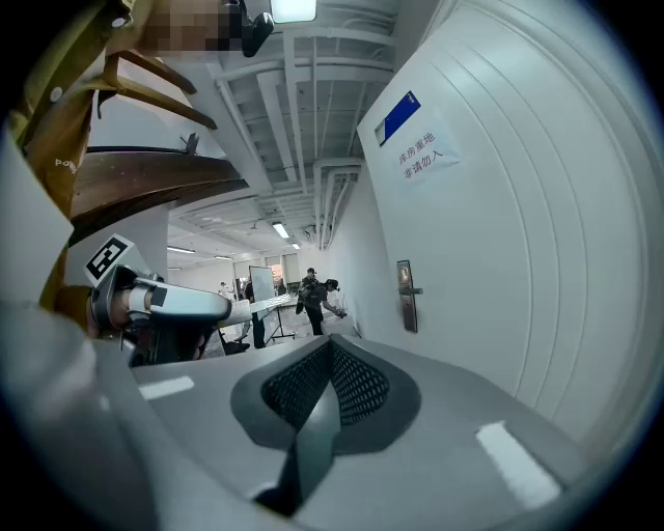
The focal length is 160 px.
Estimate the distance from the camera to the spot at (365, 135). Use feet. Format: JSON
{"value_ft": 2.5}
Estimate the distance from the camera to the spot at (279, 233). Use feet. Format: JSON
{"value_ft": 12.0}
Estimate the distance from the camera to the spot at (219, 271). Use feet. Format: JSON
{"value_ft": 13.4}
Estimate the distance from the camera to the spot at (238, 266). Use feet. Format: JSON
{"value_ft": 13.9}
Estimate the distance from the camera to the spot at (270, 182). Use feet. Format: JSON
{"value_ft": 5.7}
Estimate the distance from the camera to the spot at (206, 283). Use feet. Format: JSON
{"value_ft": 13.0}
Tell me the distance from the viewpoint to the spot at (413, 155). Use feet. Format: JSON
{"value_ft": 1.7}
